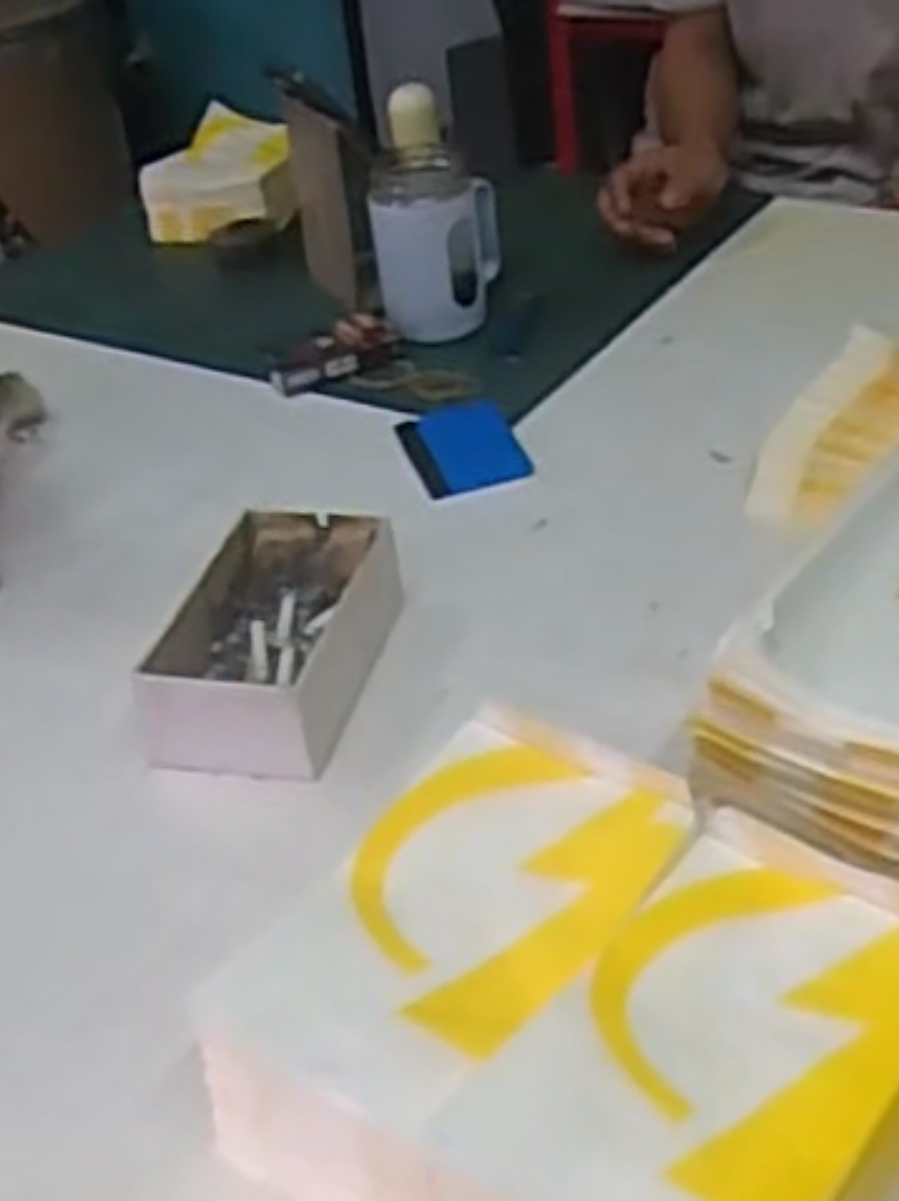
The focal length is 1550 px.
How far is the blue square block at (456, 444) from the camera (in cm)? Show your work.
Endpoints: (411, 463), (514, 432)
True size ≈ 7.2 cm
Apparent size = √((514 − 411)² + (463 − 432)²) = 108 px
Depth = focal length × true size ÷ apparent size = 1550 × 7.2 ÷ 108 = 103.3 cm
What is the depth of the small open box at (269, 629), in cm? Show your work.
Endpoints: (140, 660), (378, 658)
True size ≈ 12.7 cm
Apparent size = √((378 − 140)² + (660 − 658)²) = 238 px
Depth = focal length × true size ÷ apparent size = 1550 × 12.7 ÷ 238 = 82.7 cm
